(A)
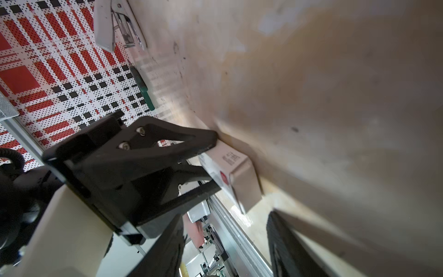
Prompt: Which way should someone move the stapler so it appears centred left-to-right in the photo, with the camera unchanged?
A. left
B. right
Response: B. right

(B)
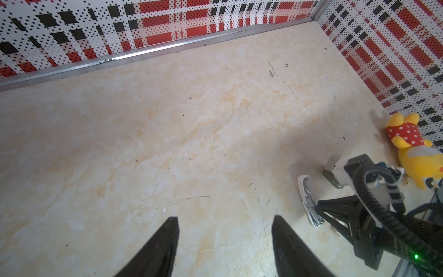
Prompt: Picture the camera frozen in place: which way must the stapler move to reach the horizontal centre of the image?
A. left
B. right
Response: A. left

